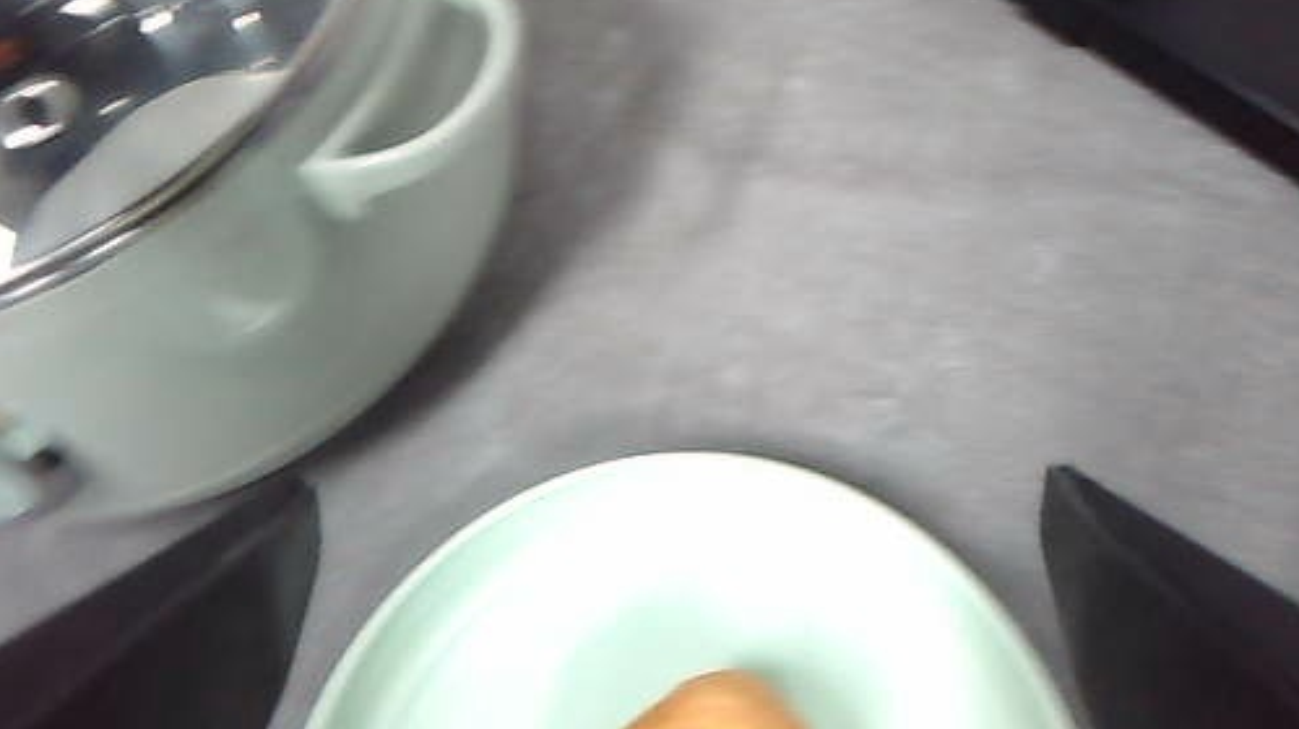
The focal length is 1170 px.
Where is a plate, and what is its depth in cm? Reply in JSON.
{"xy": [633, 576], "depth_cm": 33.9}
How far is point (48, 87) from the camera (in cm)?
43.0
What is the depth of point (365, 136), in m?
0.296
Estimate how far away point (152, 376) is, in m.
0.295
